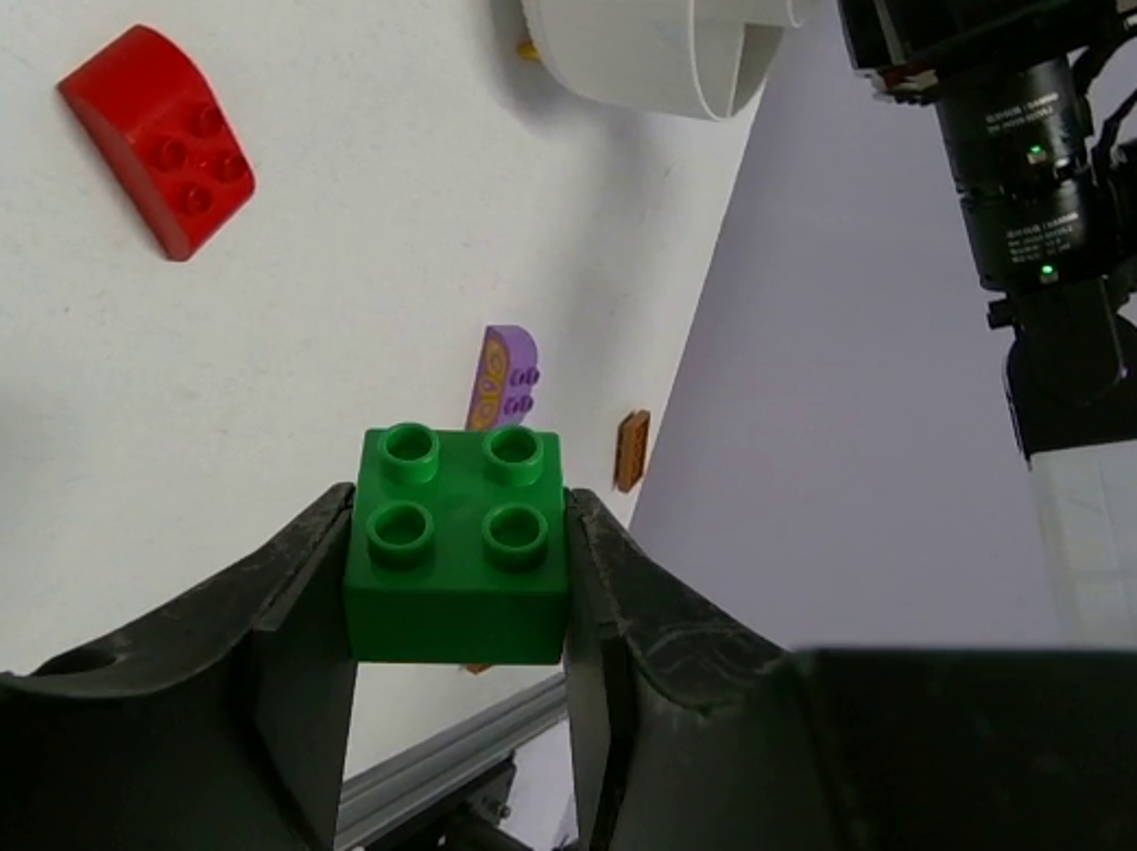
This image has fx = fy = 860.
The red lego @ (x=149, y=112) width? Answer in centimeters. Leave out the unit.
3.5
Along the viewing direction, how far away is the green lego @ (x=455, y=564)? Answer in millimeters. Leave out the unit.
118
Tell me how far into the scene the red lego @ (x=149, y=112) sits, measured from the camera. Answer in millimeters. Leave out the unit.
233
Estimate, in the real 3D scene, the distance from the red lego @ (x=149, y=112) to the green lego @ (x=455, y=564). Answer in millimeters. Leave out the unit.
178
